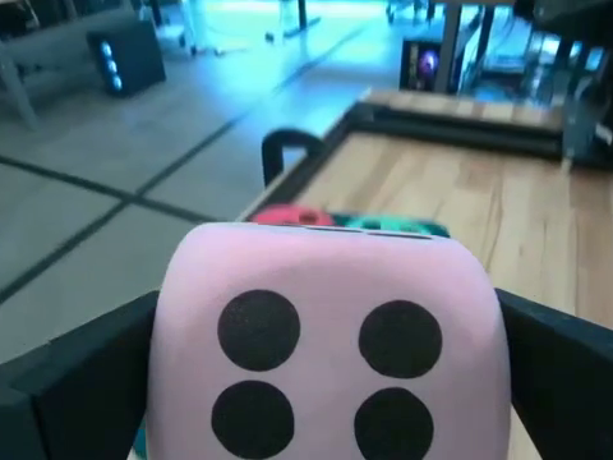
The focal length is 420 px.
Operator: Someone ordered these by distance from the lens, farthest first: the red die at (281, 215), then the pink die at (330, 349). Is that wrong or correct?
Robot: Correct.
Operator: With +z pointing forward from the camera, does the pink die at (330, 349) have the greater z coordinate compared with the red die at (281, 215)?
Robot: No.
